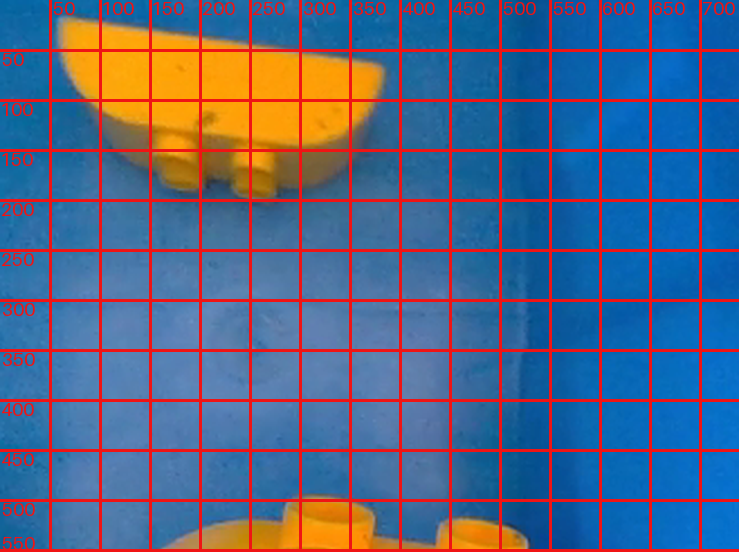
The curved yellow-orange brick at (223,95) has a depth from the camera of 17 cm.
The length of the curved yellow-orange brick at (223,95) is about 5 cm.
